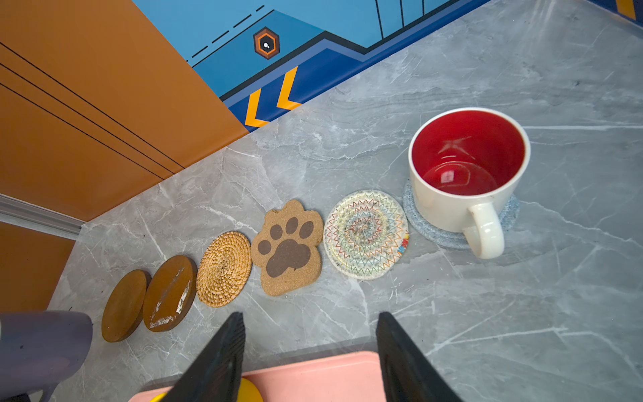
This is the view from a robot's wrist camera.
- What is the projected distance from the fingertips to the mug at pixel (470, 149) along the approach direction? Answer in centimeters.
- ~16.1 cm
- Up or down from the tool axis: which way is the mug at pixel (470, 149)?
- Up
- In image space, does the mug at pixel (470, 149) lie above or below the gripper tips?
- Above
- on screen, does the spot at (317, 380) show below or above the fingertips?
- Below
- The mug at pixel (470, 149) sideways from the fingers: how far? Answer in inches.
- Right 6.4 in
